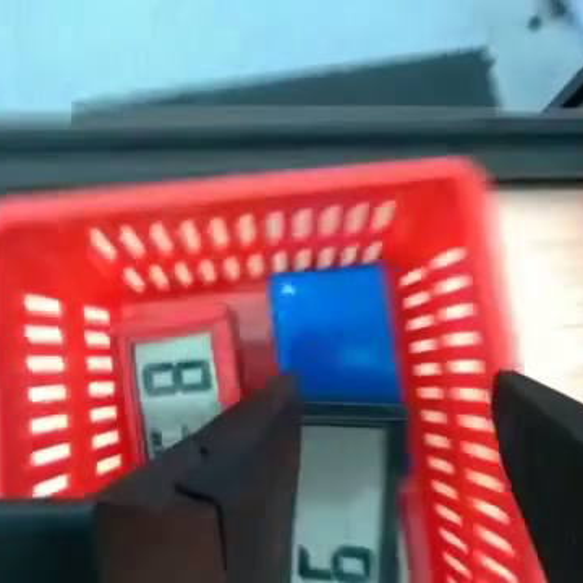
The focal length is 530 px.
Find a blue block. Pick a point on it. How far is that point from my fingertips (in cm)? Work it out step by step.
Where the fingertips would meet: pixel (396, 388), depth ≈ 11.0 cm
Blue block: pixel (334, 331), depth ≈ 14.6 cm
Ahead = object depth - fingertip depth = 14.6 - 11.0 = 3.6 cm
Right of the fingertips ≈ -1.4 cm
Down from the fingertips ≈ -1.0 cm
Total distance = sqrt(ahead^2 + right^2 + down^2) = sqrt(3.6^2 + (-1.4)^2 + (-1.0)^2) = 4.0 cm
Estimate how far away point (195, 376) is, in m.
0.150
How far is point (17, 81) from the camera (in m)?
1.005
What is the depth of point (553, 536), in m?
0.082
